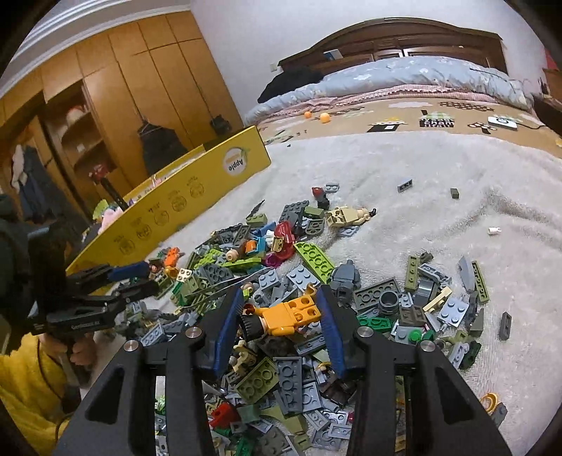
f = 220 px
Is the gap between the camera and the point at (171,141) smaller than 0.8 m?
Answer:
no
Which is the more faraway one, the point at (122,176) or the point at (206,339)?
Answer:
the point at (122,176)
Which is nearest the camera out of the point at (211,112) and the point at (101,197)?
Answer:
the point at (101,197)
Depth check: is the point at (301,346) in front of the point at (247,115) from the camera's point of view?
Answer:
yes
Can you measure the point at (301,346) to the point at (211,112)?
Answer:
2.71 m
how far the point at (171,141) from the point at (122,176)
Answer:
0.62 m
